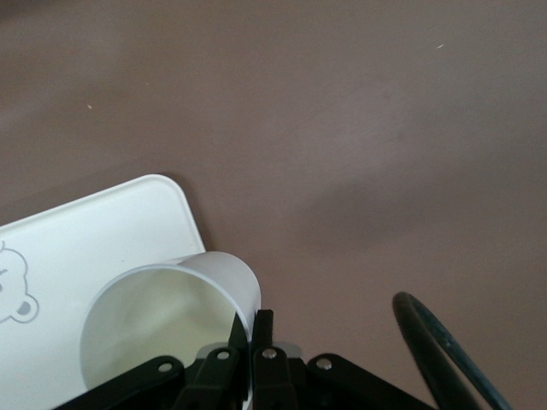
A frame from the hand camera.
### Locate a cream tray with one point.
[94, 238]

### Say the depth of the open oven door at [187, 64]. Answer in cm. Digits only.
can't see any open oven door

